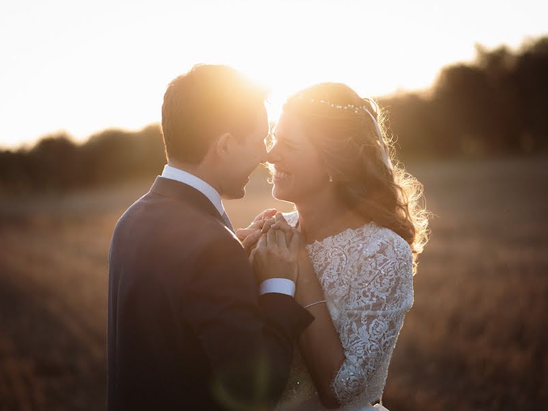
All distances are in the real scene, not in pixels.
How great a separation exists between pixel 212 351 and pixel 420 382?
5.18 metres

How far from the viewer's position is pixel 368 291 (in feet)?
9.63

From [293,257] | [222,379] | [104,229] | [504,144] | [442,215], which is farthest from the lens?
[504,144]

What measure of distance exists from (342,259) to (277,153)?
2.24 ft

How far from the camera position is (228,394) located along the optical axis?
2.21 m

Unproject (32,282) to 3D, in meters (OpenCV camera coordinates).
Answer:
(-6.14, 1.96, 15.07)

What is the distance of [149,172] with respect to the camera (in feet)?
250

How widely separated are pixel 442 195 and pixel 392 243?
3681 cm

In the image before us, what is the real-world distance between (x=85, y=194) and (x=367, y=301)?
73.5 m

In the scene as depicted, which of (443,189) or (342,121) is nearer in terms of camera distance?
(342,121)

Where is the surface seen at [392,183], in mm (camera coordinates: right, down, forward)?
(669, -122, 3351)

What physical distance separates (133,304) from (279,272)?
2.15 feet

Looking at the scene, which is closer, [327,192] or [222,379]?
[222,379]

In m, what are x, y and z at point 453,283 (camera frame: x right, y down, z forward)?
(3.34, 1.45, 11.03)

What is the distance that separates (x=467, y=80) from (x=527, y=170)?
16.6 meters

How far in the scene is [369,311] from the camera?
2908mm

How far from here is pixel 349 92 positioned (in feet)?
11.0

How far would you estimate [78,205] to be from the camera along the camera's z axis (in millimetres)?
55396

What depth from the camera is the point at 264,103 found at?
2629 millimetres

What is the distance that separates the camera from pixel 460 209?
1162 inches

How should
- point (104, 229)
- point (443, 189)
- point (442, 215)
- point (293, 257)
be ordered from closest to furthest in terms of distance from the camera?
point (293, 257)
point (442, 215)
point (104, 229)
point (443, 189)

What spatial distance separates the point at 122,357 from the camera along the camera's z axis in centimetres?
240

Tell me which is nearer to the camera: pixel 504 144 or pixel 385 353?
pixel 385 353
